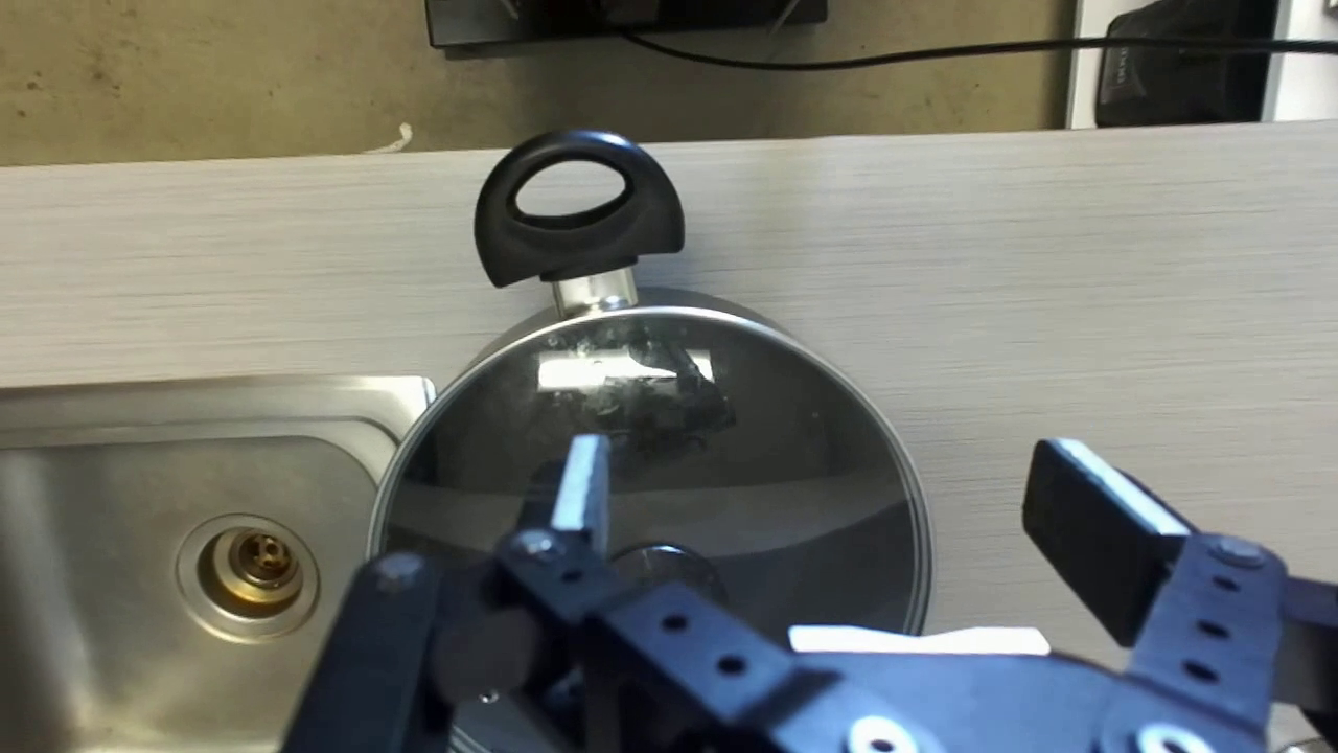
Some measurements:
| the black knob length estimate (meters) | 0.077 |
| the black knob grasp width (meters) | 0.055 |
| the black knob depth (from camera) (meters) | 0.299 |
